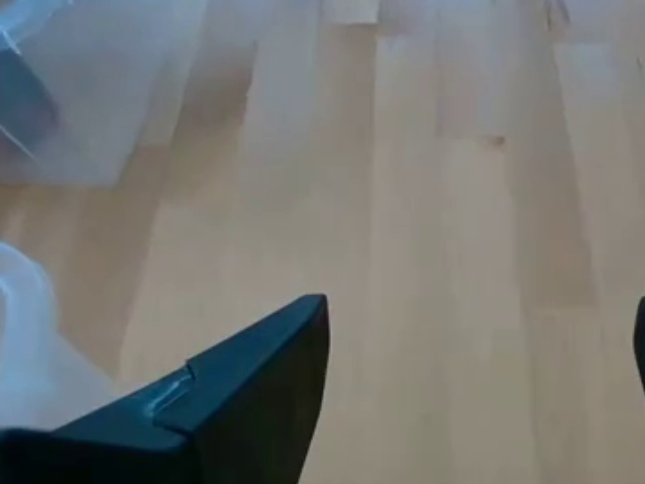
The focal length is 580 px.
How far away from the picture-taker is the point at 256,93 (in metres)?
0.438

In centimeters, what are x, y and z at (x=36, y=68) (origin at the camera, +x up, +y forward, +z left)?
(9.1, 32.5, 14.8)

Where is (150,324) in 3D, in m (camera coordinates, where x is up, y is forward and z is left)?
(-0.048, 0.360, 0.099)

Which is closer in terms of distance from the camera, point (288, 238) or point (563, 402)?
point (563, 402)

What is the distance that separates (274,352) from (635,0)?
509mm

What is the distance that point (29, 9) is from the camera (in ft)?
0.945

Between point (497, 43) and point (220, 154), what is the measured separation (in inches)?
9.09

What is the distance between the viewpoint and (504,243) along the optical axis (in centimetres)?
35.9

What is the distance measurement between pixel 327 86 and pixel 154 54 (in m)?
0.140

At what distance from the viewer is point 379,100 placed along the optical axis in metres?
0.425

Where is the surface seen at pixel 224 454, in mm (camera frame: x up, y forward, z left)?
(-24, 68, 11)

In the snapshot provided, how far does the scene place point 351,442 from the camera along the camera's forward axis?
315 mm

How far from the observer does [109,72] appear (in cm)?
40.0

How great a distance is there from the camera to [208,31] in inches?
18.68

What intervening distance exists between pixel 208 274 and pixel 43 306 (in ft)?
0.543

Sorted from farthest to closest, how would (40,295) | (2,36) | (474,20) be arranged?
(474,20), (2,36), (40,295)

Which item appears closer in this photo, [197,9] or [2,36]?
[2,36]

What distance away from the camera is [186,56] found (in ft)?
1.518

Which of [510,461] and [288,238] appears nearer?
[510,461]

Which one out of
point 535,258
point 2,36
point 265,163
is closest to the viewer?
point 2,36

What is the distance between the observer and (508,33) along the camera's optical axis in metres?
0.446

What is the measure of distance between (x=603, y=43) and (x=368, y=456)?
36.0 centimetres

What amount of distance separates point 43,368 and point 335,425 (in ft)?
0.536
